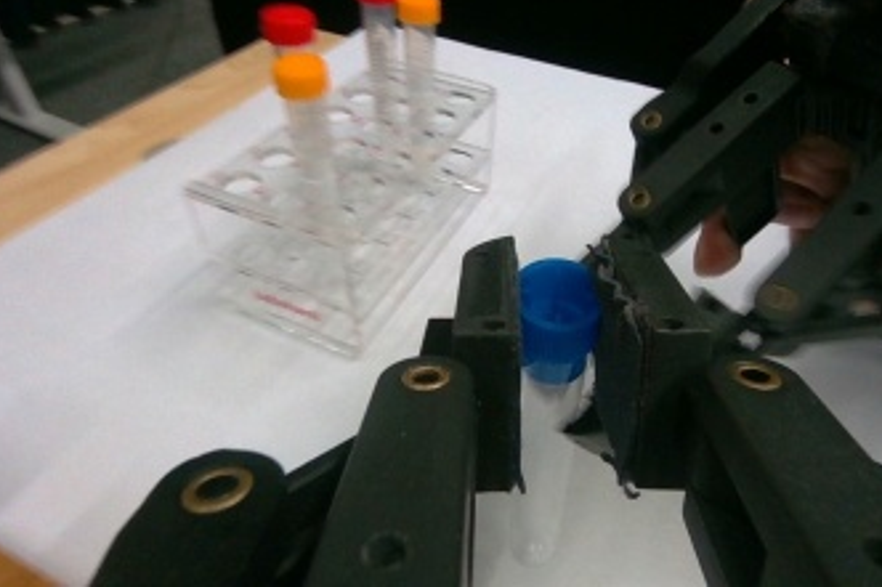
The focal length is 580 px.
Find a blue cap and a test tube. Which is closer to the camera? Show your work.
Blue cap: pixel (553, 280), depth ≈ 10.0 cm
Test tube: pixel (288, 22), depth ≈ 24.1 cm
Depths: 10.0 < 24.1
Closer to the camera: blue cap
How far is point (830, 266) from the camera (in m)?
0.103
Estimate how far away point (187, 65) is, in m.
1.833
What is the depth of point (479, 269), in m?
0.093
